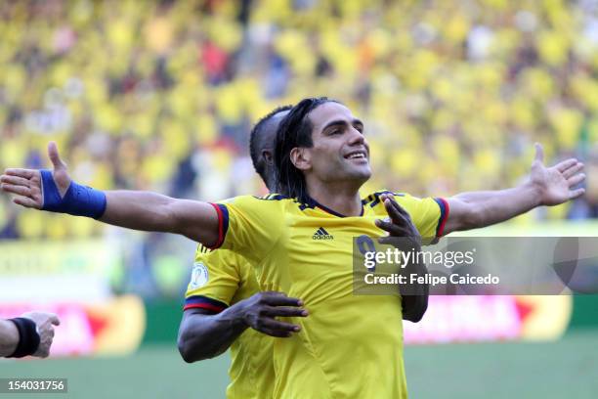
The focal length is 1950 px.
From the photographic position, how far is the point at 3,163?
33844mm

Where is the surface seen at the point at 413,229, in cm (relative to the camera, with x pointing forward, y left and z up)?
(852, -50, -13)

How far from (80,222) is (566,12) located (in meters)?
9.71

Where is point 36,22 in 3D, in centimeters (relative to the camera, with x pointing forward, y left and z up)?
(3631, 489, 329)

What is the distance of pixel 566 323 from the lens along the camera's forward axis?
28.7 m

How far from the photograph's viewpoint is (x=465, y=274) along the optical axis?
36.9 ft

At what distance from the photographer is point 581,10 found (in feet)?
113

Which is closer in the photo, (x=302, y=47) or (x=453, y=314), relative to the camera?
(x=453, y=314)

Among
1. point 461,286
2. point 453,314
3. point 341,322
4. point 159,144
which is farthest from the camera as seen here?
point 159,144

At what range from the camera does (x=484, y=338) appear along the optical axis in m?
28.4

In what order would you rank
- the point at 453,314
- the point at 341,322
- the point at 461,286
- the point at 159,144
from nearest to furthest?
the point at 341,322 < the point at 461,286 < the point at 453,314 < the point at 159,144

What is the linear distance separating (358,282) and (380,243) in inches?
9.2

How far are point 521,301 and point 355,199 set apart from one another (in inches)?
767

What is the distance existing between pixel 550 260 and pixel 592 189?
7.86 m

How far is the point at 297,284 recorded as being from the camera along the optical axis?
8.70 meters

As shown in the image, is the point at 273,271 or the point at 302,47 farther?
the point at 302,47

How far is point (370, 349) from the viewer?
27.8ft

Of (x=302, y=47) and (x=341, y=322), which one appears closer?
(x=341, y=322)

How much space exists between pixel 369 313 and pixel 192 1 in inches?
1122

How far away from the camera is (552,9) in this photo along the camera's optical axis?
34.9 m

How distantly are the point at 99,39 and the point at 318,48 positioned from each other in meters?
4.12

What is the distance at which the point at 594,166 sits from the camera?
30.7 m

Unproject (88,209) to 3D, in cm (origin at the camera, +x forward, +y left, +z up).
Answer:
(793, 86, -4)
